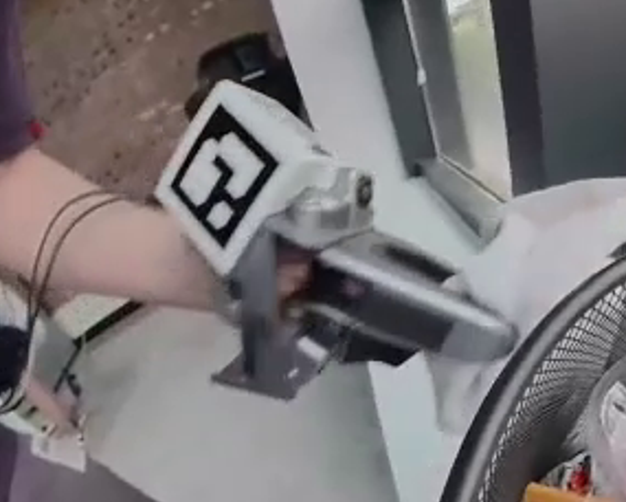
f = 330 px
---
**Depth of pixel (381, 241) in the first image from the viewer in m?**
0.206m

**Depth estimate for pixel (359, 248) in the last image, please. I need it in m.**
0.179m

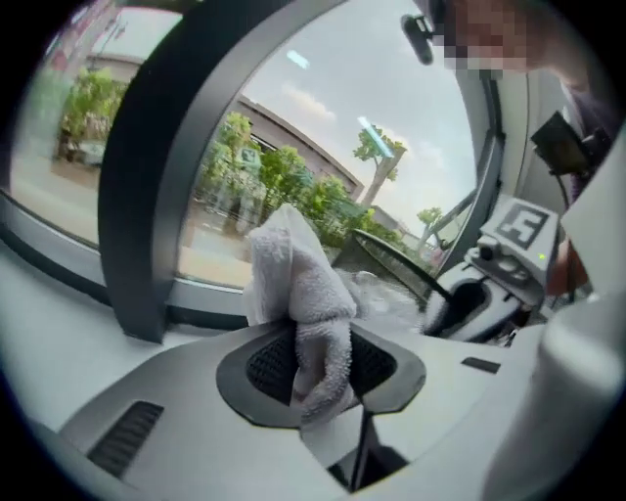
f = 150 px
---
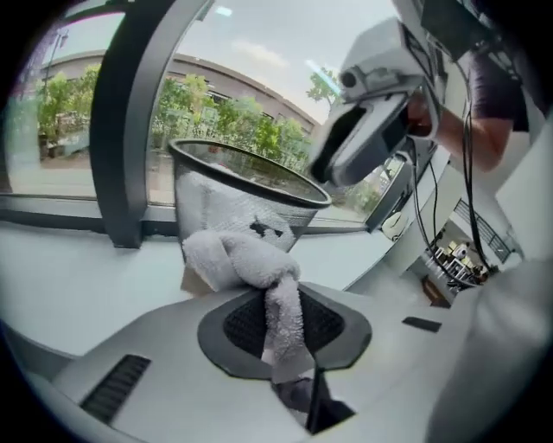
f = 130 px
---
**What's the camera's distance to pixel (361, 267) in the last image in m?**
0.520m

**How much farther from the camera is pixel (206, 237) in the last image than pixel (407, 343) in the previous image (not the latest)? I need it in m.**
0.026m

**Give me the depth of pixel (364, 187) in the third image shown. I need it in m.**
0.727m

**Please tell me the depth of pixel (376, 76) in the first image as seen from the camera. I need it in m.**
0.912m

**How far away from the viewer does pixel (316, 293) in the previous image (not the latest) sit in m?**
0.094m

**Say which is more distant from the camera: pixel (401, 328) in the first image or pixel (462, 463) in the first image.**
Pixel (401, 328) in the first image

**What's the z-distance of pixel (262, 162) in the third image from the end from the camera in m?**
0.155m

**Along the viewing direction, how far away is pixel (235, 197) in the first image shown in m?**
0.163m

